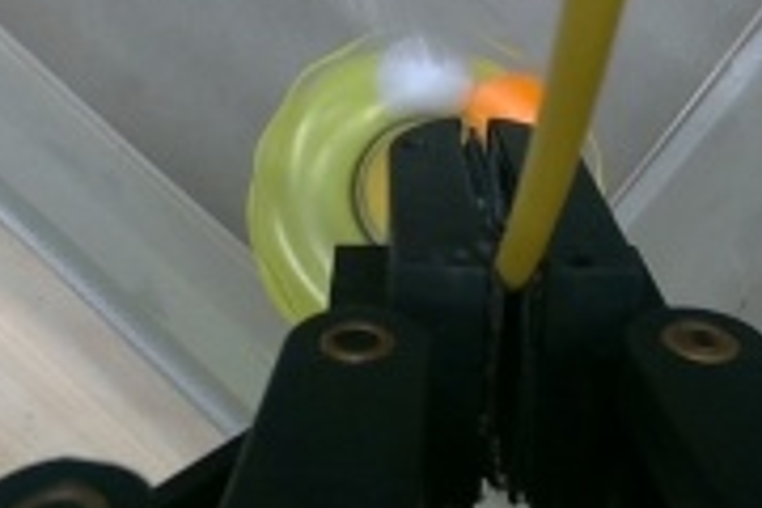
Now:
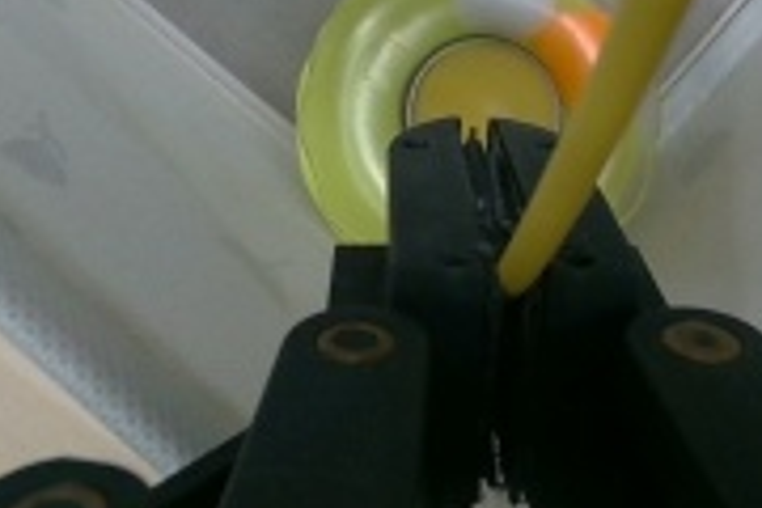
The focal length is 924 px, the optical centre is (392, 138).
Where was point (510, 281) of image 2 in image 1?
on the gripper
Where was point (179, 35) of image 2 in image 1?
[200, 211]
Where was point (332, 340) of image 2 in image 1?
on the gripper
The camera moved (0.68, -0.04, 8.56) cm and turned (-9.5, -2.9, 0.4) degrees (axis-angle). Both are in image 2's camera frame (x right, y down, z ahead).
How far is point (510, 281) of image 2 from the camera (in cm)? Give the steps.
Same point in image 1: it moves with the camera, so can't triangulate
Depth ≈ 8.4 cm
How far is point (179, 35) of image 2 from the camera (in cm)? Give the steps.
Same point in image 1: (200, 211)
Lens distortion: small
Corrected for the turn = (200, 211) rotated by (9.5, 2.9, -0.4) degrees = (248, 59)
Parallax in x = 248 − 179 = 69 px
Pixels from centre = 248 − 392 = -144 px
Depth = (focal length × move right − pixels from centre × move ahead) / parallax = (924 × 0.68 − (-144) × 8.56) / 69 = (628.32 − (-1232.64)) / 69 = 1860.96 / 69 = 27.0 cm
